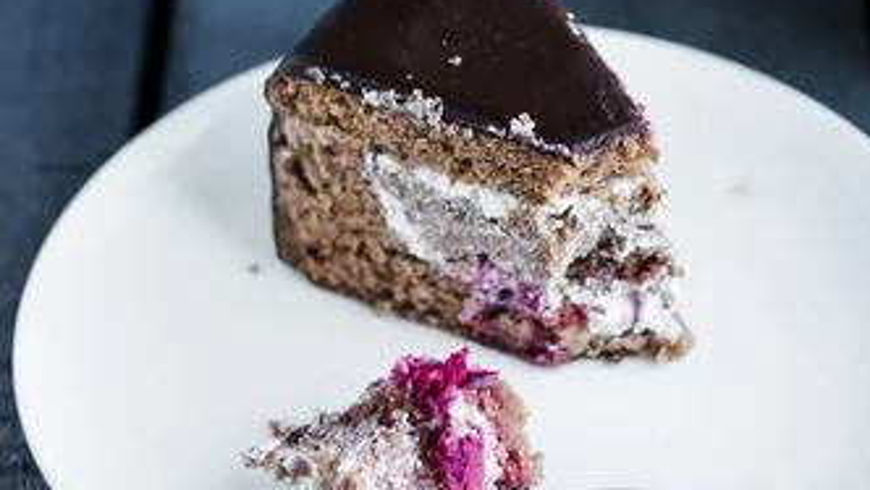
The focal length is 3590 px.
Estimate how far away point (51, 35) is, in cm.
84.7
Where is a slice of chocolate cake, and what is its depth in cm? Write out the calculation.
Position in the image: (472, 161)
Opposite edges: (331, 14), (656, 355)
Apparent size = √((656 − 331)² + (355 − 14)²) = 471 px
Physical size ≈ 9.7 cm
Distance from the camera = focal length × physical size ÷ apparent size = 3590 × 9.7 ÷ 471 = 73.9 cm
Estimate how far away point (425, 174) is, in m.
0.741
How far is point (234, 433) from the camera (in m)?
0.720
